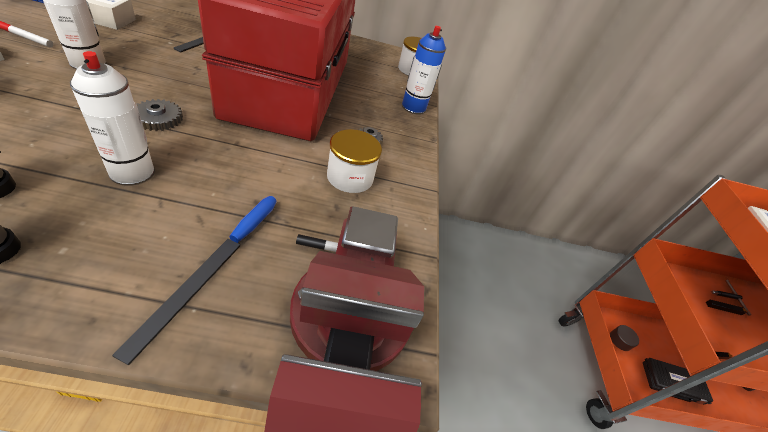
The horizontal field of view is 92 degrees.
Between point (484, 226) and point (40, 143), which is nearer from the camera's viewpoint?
point (40, 143)

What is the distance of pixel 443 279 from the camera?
173.5cm

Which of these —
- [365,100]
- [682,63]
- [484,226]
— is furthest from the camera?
[484,226]

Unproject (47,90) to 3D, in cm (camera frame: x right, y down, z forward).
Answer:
(-64.0, -23.9, 70.7)

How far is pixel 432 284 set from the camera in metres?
0.59

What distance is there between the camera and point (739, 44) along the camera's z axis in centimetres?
130.1

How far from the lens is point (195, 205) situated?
59.6 centimetres

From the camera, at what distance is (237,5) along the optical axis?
59.0cm

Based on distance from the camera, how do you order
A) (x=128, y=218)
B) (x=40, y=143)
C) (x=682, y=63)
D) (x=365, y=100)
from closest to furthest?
1. (x=128, y=218)
2. (x=40, y=143)
3. (x=365, y=100)
4. (x=682, y=63)

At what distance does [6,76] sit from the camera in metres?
0.71

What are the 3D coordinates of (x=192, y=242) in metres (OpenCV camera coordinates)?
(-0.283, 0.039, 0.549)

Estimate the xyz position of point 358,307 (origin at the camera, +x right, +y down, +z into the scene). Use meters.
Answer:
(-0.025, 0.089, 0.361)

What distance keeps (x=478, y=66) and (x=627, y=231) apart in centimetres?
126.3

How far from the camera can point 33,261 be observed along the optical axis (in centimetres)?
48.0

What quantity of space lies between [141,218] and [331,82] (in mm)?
468

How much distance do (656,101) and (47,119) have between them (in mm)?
1886

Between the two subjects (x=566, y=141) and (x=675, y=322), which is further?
(x=566, y=141)

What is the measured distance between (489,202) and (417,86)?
1.19 metres

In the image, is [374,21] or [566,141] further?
[566,141]

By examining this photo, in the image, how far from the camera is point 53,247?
499 mm

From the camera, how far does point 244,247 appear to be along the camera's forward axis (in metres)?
0.56

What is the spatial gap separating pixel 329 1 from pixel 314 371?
63.3 centimetres

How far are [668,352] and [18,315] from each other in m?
1.97
